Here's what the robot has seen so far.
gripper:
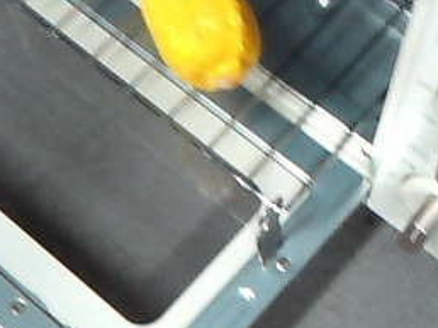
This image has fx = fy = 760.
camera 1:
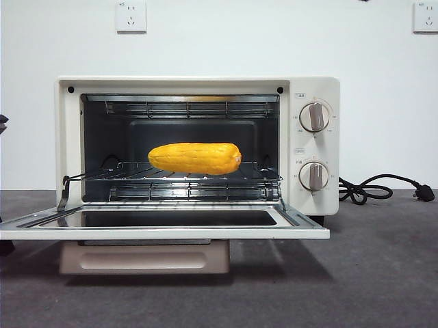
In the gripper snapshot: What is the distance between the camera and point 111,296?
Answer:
390 mm
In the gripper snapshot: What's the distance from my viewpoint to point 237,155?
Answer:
371 mm
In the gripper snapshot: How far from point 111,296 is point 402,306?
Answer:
149 mm
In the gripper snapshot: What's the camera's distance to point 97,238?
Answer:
402 mm
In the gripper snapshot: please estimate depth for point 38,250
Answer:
359 mm
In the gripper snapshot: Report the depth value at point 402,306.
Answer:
376 mm
